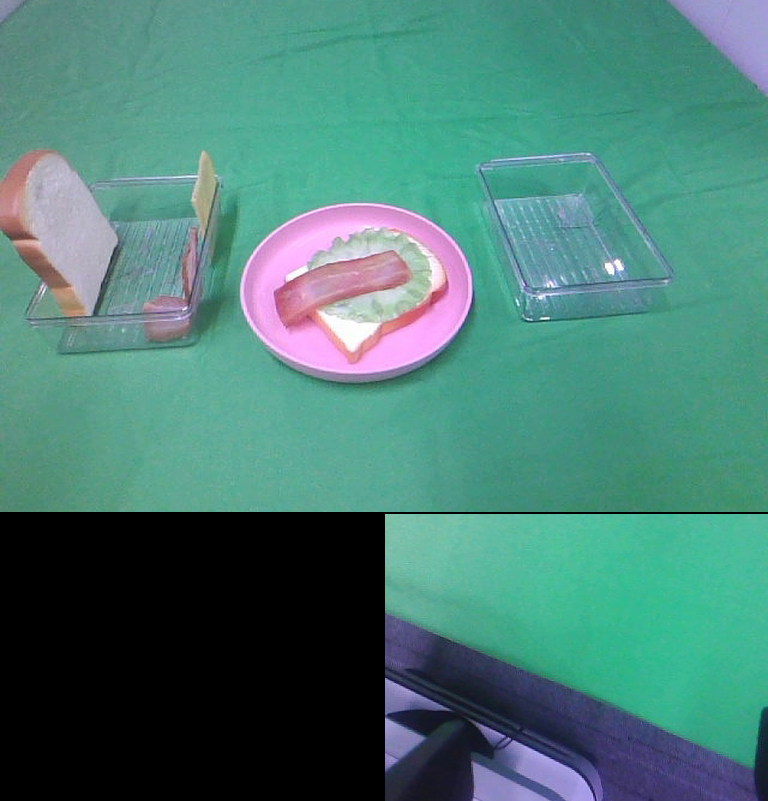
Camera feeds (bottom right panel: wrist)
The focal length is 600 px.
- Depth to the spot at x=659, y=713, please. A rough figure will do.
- 0.33 meters
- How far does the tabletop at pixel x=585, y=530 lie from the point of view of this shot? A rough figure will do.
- 0.34 meters
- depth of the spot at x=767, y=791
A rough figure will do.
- 0.11 meters
